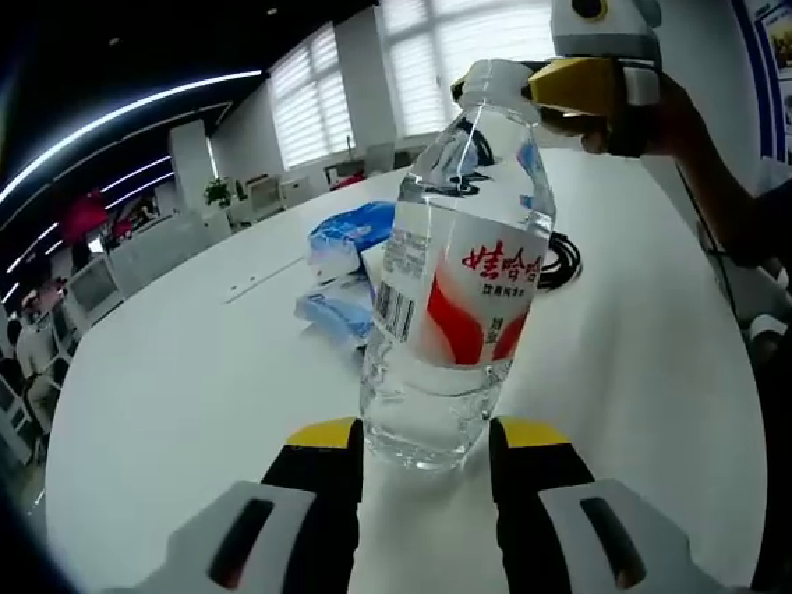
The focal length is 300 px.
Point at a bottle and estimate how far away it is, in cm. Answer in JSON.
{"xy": [474, 208], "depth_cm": 8.8}
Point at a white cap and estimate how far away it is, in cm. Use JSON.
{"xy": [497, 80], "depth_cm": 8.9}
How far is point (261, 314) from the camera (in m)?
0.303
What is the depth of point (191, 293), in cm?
41.6
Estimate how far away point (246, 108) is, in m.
3.976
